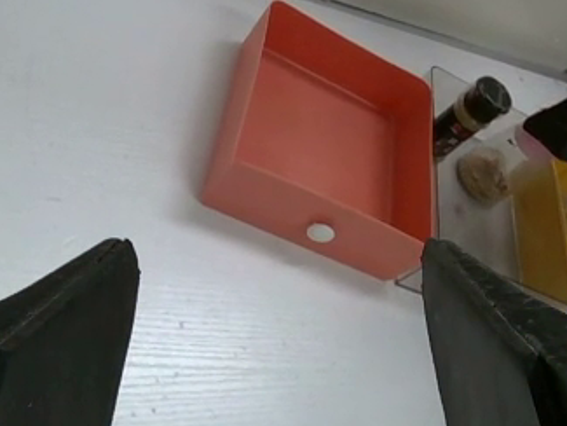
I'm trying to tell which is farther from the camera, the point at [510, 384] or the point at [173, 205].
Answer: The point at [173, 205]
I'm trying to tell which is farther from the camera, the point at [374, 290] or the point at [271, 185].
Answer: The point at [374, 290]
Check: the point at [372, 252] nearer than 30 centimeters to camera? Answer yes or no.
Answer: No
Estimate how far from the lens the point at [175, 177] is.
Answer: 53.4 centimeters
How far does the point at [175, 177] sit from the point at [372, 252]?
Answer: 17.0 centimeters
